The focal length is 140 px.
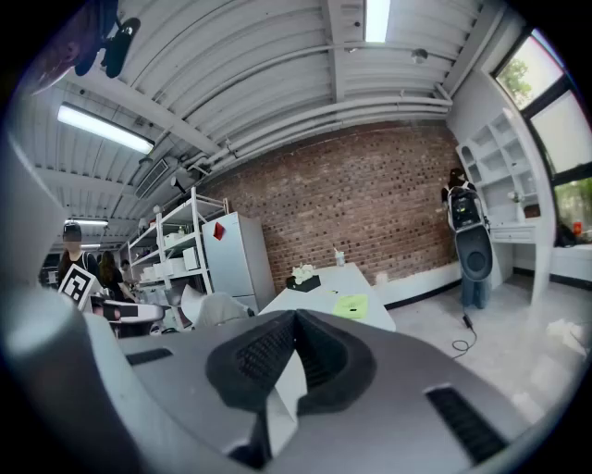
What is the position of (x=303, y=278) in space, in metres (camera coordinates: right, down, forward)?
(0.045, 0.261, 0.929)

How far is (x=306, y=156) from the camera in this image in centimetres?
178.1

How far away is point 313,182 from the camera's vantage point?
1.764 meters

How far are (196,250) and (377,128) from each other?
2964 millimetres

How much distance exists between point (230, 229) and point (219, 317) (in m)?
0.850

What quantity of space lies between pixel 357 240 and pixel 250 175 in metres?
1.802

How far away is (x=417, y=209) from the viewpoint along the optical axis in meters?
1.456

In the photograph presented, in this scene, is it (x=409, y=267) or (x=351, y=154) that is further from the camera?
(x=351, y=154)

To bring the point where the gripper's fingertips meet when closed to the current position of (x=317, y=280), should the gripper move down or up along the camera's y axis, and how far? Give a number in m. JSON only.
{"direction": "down", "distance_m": 0.242}

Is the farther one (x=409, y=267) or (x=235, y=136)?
(x=235, y=136)

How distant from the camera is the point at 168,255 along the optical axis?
1.734m

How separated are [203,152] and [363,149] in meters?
2.321

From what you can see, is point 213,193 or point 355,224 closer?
point 355,224

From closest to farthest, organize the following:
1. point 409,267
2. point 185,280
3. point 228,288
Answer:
point 228,288
point 409,267
point 185,280

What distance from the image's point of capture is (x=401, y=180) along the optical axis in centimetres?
149.7

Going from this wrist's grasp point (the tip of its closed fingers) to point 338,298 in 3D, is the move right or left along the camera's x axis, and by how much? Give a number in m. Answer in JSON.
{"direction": "right", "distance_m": 0.224}

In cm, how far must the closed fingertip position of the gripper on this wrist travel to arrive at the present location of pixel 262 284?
151.6

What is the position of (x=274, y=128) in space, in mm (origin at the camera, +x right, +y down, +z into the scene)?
(-282, -1375, 1447)

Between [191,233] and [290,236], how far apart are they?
1.220m

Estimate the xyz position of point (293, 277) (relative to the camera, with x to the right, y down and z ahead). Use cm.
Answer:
(-2.7, 29.3, 106.9)

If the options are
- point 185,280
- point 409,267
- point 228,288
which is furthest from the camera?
point 185,280

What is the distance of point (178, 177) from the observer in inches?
70.70

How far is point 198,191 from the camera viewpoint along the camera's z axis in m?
2.243

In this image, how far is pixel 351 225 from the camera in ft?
5.458

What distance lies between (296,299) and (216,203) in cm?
178.4

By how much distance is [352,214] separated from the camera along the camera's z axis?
1.657 meters

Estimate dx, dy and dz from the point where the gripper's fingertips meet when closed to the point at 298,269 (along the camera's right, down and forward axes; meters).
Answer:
(0.015, 0.159, 0.863)
